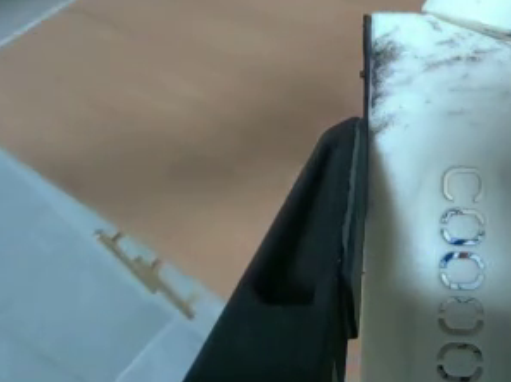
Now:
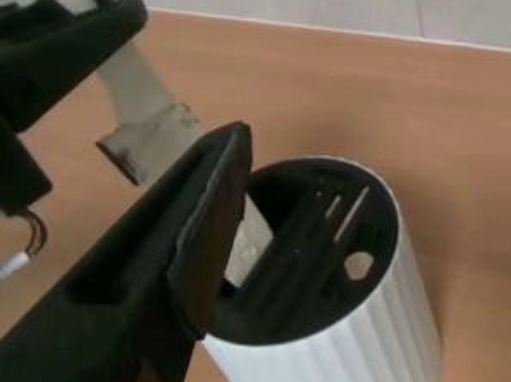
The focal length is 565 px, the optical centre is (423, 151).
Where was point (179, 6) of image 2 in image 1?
out of view
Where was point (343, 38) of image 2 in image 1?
out of view
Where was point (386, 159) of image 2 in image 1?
out of view
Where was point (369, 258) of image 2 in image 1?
out of view
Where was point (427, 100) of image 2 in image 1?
out of view
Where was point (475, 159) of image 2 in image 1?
out of view
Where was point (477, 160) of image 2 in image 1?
out of view
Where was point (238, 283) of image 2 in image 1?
hidden
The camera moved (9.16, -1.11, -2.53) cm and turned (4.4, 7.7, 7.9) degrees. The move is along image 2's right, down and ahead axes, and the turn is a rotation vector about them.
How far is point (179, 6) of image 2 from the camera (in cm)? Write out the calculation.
Same point in image 1: out of view, so can't triangulate
Estimated depth ≈ 100.4 cm
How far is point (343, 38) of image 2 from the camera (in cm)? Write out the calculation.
Same point in image 1: out of view, so can't triangulate
Estimated depth ≈ 92.4 cm
